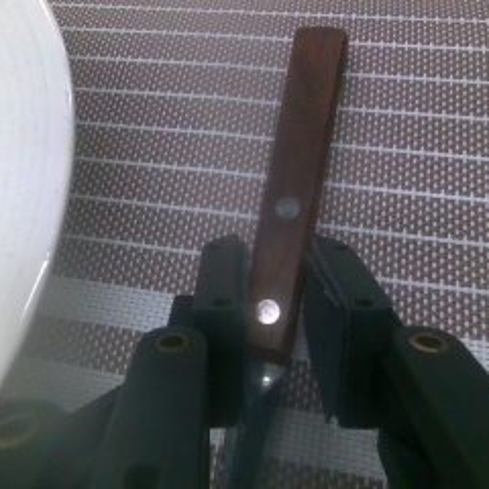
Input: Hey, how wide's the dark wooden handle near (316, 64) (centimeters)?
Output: around 1.1 cm
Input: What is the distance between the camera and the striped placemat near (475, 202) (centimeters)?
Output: around 11.5 cm
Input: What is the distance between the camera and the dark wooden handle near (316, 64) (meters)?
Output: around 0.126 m
